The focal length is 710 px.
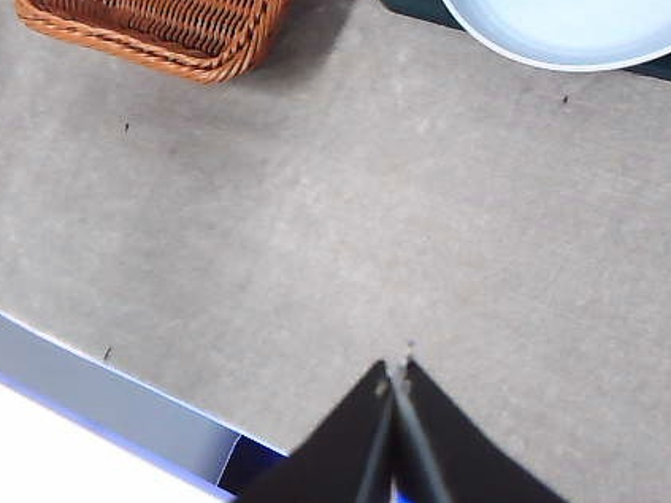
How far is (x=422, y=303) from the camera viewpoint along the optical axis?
0.42m

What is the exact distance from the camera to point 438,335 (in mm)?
411

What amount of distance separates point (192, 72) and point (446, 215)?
17.6cm

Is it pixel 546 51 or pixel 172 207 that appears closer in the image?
pixel 546 51

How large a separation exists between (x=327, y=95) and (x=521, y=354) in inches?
8.19

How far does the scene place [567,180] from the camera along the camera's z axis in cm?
40.3

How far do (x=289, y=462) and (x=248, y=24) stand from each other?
0.37m

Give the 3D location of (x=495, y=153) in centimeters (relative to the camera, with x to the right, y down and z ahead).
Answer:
(9.6, -5.9, 42.1)

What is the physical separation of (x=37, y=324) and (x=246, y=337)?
15.9 centimetres

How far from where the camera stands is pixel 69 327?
50.2 centimetres

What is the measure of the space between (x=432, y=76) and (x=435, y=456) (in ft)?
1.25

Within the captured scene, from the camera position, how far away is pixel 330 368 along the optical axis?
1.412 ft

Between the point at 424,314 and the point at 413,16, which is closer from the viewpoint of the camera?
the point at 424,314

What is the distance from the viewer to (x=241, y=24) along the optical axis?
42.9 cm

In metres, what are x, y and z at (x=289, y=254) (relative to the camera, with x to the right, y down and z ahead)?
(-0.029, 0.002, 0.456)

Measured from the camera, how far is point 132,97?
52.5 cm

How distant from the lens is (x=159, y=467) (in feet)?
1.54

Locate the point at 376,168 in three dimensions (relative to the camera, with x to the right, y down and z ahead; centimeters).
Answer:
(2.6, -5.2, 44.6)

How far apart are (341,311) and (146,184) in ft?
0.56

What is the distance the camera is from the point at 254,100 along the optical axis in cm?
48.8

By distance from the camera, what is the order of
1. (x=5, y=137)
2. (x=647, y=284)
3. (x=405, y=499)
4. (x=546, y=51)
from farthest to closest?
(x=5, y=137)
(x=546, y=51)
(x=647, y=284)
(x=405, y=499)

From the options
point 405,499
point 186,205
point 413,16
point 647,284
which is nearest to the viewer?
point 405,499

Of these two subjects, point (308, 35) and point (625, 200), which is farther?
point (308, 35)
